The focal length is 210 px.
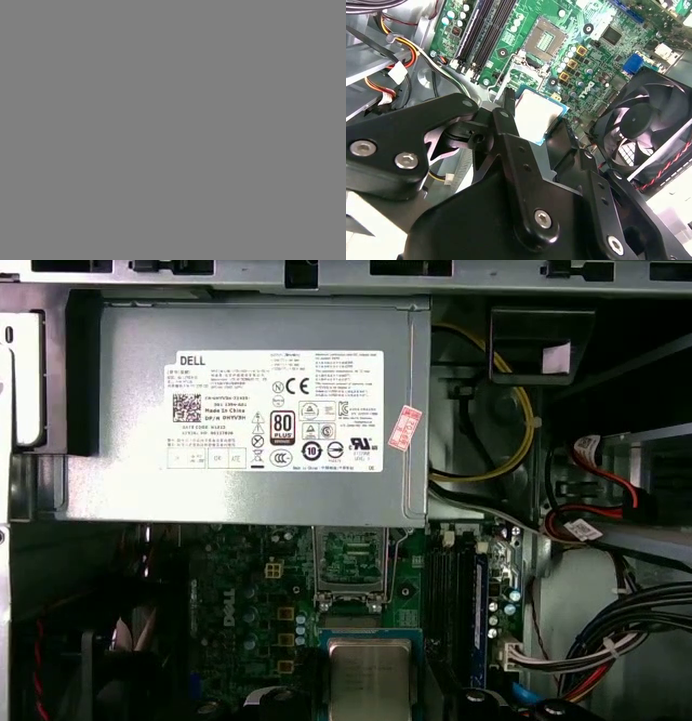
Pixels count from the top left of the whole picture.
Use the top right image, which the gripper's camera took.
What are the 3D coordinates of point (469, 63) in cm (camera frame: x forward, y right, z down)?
(26.2, -6.0, -7.9)

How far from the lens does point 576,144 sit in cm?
12.8

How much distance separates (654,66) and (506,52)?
0.580 feet

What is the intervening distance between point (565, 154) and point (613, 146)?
0.394 ft

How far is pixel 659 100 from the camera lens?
194mm

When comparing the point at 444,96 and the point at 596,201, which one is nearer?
the point at 596,201

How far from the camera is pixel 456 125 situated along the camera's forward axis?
102 mm

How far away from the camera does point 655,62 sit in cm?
25.1

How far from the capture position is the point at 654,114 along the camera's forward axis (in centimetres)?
18.9

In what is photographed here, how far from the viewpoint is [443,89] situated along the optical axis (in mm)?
295

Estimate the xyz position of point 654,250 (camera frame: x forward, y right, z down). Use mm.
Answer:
(83, 53, 48)

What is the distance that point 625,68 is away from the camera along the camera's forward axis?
0.897ft

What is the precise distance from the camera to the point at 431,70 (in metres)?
0.281

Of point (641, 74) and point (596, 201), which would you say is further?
point (641, 74)

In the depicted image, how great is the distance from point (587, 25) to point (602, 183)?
216mm

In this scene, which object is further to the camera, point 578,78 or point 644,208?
point 578,78

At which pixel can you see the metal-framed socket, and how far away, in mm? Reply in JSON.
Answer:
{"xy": [547, 38], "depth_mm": 254}

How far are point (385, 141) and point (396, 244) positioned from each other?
0.099 ft
